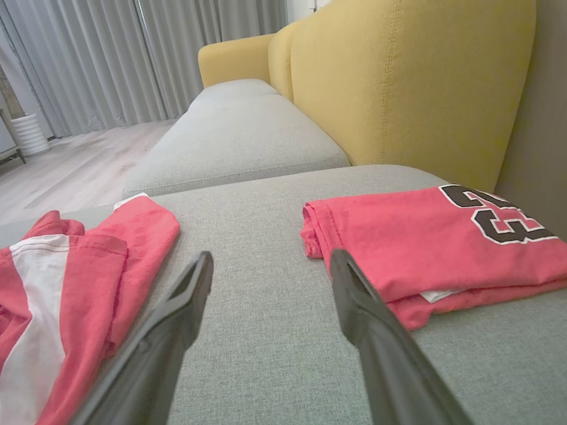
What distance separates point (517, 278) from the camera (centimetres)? 22.9 centimetres
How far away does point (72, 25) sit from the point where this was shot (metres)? 3.064 metres
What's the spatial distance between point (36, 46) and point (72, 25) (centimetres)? 49.2 centimetres
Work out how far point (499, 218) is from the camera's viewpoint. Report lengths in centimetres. 28.3 centimetres
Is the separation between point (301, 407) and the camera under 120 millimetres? nope
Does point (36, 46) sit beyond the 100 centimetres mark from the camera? yep
